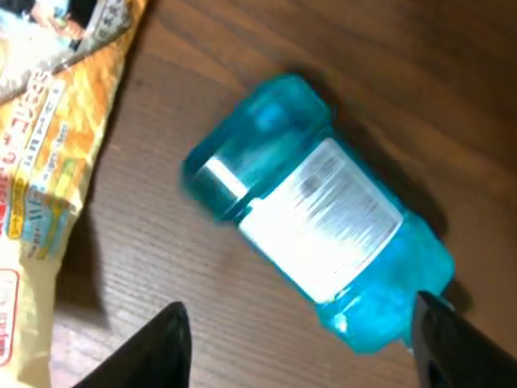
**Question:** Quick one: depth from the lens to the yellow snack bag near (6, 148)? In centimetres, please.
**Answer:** 18 centimetres

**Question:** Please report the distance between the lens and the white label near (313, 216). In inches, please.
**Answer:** 6 inches

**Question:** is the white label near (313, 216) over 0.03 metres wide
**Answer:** yep

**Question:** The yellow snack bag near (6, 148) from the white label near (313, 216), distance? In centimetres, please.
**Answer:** 14 centimetres

